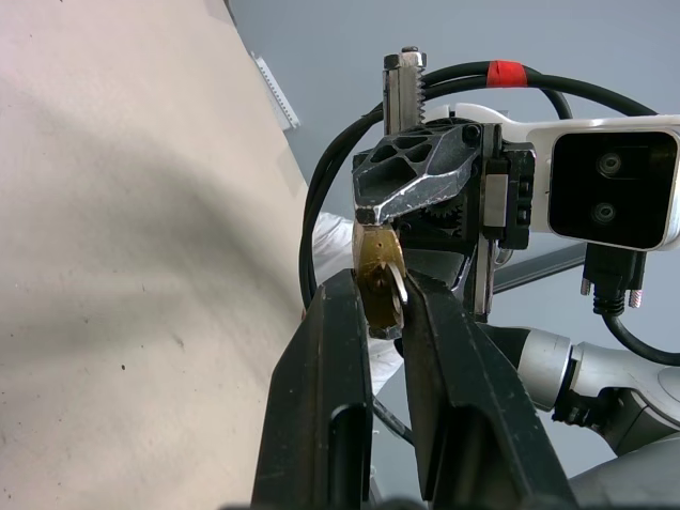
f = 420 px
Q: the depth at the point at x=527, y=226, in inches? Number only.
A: 6.1
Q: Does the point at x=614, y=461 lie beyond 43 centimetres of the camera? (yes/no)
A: no
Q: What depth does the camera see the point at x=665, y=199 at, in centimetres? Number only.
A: 13.7
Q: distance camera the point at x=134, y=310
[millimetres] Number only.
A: 182
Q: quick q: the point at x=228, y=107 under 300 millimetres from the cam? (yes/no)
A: no
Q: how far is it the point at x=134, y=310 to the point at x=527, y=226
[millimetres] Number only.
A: 164
